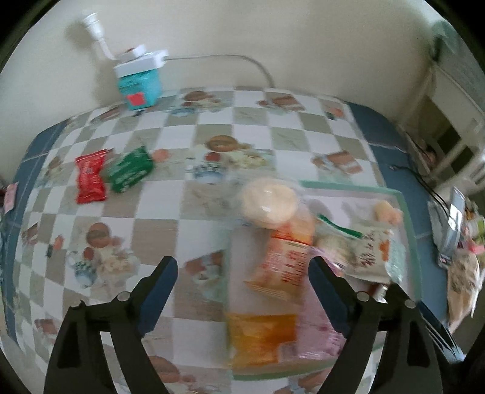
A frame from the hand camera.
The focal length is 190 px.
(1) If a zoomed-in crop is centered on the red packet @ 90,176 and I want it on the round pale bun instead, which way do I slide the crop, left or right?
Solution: Right.
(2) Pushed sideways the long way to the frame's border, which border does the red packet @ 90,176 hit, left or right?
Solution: Right.
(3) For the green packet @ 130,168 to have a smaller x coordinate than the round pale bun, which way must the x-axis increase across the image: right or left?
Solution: Right.
